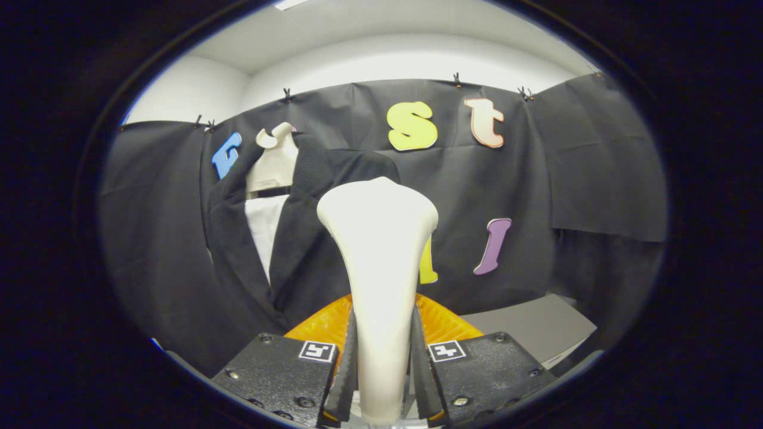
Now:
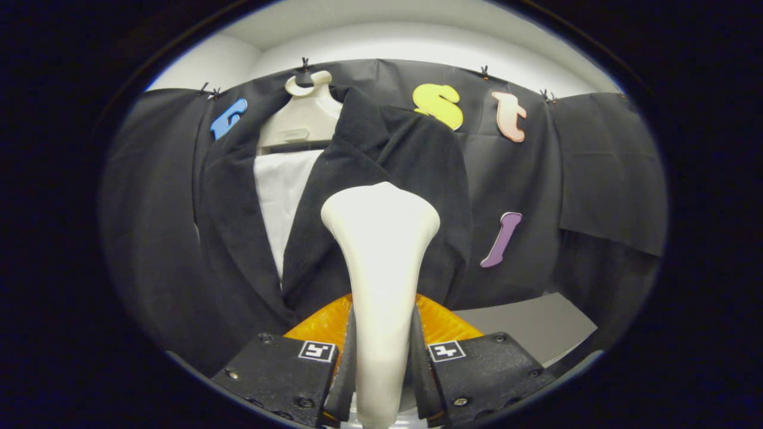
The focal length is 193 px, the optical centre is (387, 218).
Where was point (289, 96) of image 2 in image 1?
[263, 148]
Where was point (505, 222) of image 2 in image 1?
[492, 229]
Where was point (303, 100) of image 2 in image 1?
[273, 151]
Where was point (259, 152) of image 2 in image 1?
[248, 196]
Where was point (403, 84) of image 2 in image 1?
[377, 106]
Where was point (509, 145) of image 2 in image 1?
[488, 152]
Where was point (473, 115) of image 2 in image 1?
[447, 127]
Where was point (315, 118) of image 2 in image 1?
[283, 166]
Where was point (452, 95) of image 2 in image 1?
[424, 110]
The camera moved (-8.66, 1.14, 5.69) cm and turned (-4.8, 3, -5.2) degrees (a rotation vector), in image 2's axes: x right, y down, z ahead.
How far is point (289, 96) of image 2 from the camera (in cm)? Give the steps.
In image 1: (263, 148)
Lens distortion: too large to triangulate
Depth ~ 19.6 cm
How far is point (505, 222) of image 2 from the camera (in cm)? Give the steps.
In image 1: (492, 229)
Lens distortion: too large to triangulate
Depth ~ 69.3 cm
